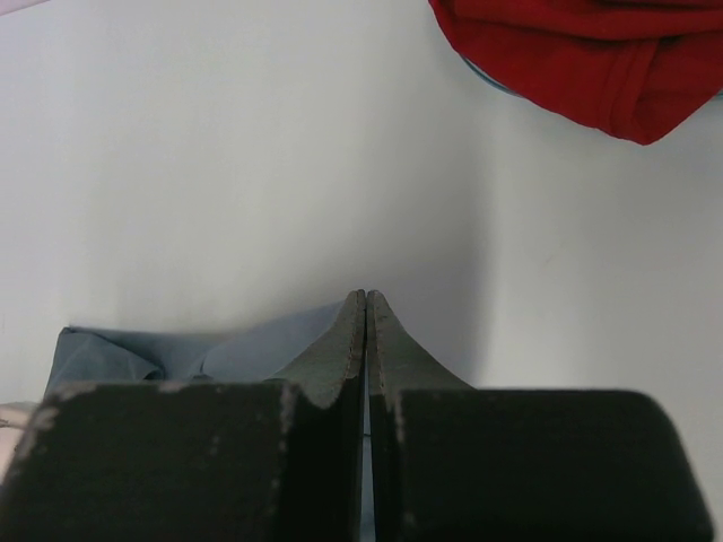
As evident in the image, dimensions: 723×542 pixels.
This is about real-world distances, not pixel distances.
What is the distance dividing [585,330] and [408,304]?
0.438 feet

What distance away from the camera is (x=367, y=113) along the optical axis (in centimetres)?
40.1

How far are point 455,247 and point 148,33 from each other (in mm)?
443

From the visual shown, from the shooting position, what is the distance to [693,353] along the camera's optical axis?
0.988ft

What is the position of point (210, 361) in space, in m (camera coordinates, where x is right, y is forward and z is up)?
(-0.140, 0.409, -0.074)

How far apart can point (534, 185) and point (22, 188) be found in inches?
23.47

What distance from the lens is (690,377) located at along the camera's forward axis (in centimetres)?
30.0

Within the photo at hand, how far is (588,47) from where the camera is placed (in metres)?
0.24

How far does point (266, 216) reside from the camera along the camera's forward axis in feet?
1.39

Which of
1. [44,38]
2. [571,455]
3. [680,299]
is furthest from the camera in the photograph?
[44,38]

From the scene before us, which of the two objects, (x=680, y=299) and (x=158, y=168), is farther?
(x=158, y=168)

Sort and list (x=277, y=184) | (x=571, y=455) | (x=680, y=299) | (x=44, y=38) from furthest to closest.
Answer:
(x=44, y=38) > (x=277, y=184) > (x=680, y=299) > (x=571, y=455)

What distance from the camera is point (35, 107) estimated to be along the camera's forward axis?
1.865 feet

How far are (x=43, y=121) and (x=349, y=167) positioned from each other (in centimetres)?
43.3

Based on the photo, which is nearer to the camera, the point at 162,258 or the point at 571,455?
the point at 571,455

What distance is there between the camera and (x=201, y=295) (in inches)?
17.20

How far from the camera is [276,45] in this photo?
45.0cm

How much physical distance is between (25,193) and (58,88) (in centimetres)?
13.8

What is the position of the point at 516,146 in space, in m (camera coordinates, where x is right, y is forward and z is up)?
(0.121, 0.355, 0.107)

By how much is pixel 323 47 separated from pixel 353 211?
0.17m

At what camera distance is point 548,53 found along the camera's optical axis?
0.809 ft

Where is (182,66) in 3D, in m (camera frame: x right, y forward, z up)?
(-0.201, 0.492, 0.238)
